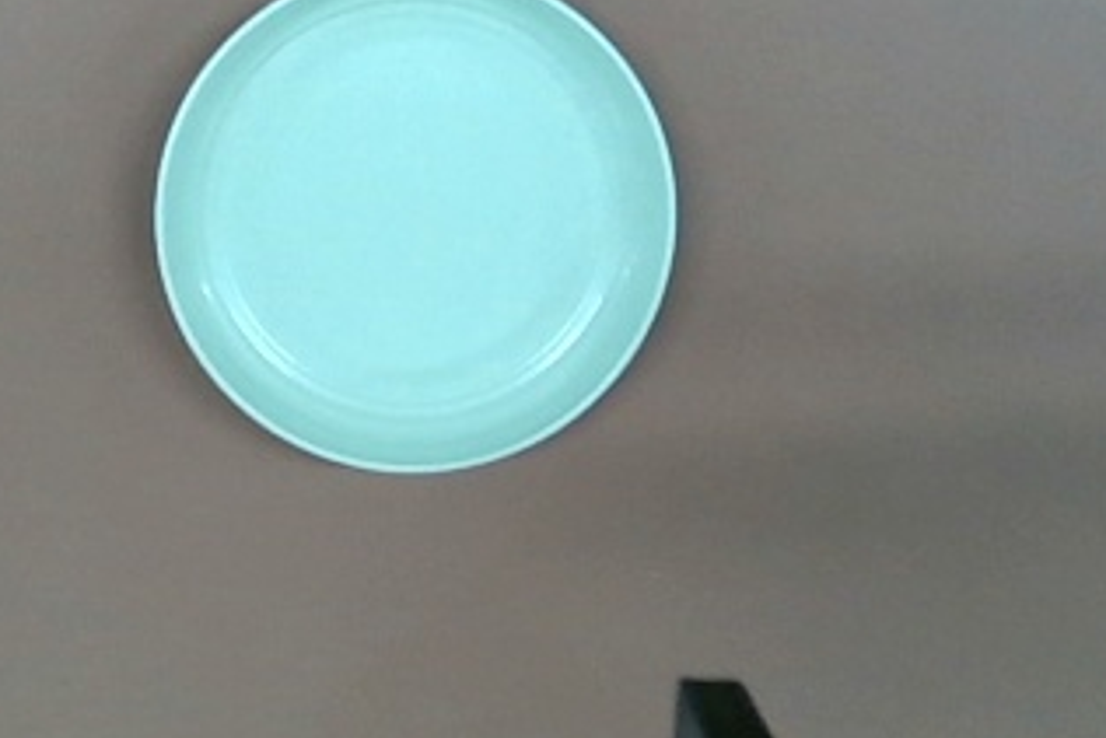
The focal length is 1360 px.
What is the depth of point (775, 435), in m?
0.56
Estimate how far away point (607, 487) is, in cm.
56.0
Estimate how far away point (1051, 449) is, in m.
0.56
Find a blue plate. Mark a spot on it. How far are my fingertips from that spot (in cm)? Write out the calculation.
Where the fingertips would meet: pixel (286, 708), depth ≈ 16.4 cm
Blue plate: pixel (418, 194), depth ≈ 53.6 cm
Ahead = object depth − fingertip depth = 53.6 − 16.4 = 37.2 cm
Right of the fingertips ≈ 2.7 cm
Down from the fingertips ≈ -6.8 cm
Straight-line distance = √(ahead² + right² + down²) = √(37.2² + 2.7² + (-6.8)²) = 37.9 cm
